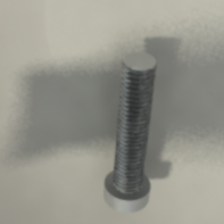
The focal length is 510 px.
Query: What's the distance to the bowl at 9,33 from the camera position?
[A] 0.079 meters
[B] 0.121 meters
Result: [B]
Query: Give an estimate of the distance between the bowl at 9,33 and the bolt at 132,135.
[A] 0.038 meters
[B] 0.019 meters
Result: [A]
Query: Find which of the spot at pixel 95,205 and the bolt at 132,135 lies farther from the camera.
[A] the spot at pixel 95,205
[B] the bolt at 132,135
Result: [A]
